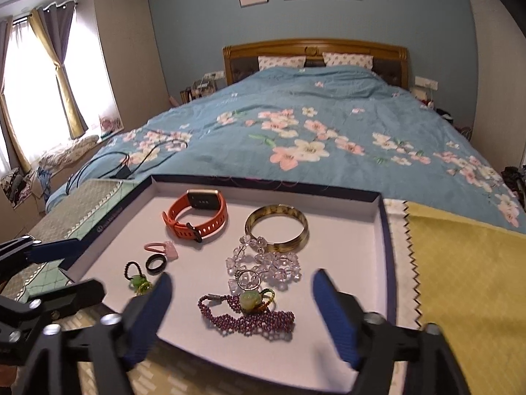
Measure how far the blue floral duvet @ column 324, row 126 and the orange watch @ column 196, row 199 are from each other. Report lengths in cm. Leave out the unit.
58.5
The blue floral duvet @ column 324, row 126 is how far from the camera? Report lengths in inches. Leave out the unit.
25.9
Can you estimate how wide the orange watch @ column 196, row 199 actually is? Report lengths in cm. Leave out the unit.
6.6
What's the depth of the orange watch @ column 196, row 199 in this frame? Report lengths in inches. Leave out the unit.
10.1
